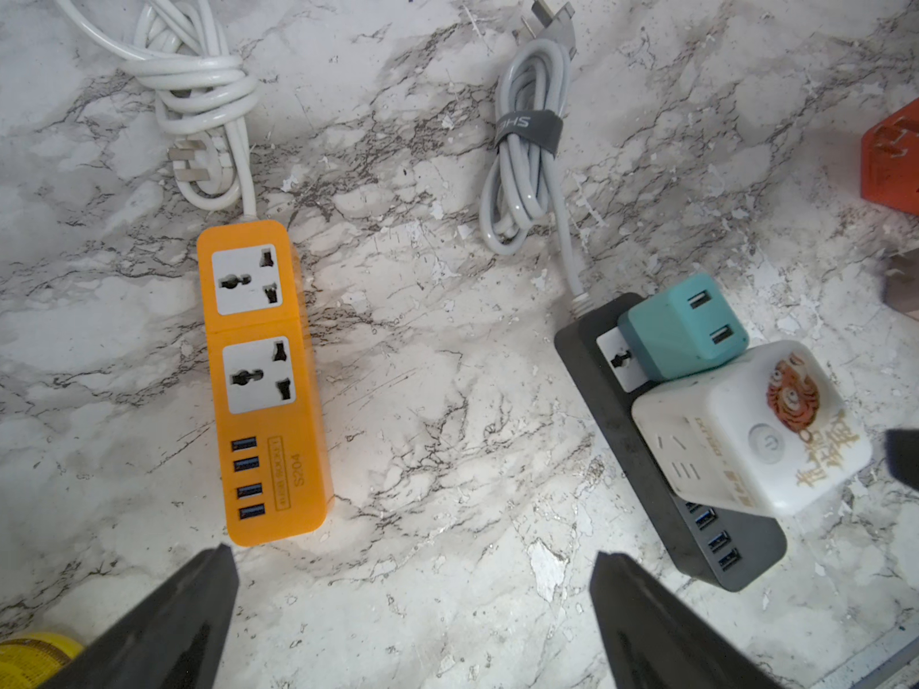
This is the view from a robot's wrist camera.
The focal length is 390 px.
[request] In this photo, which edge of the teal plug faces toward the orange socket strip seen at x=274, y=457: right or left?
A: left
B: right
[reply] A
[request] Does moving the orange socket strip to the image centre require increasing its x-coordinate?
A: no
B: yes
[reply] B
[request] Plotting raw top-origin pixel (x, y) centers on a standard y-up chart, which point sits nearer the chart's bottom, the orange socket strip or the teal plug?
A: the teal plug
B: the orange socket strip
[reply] A
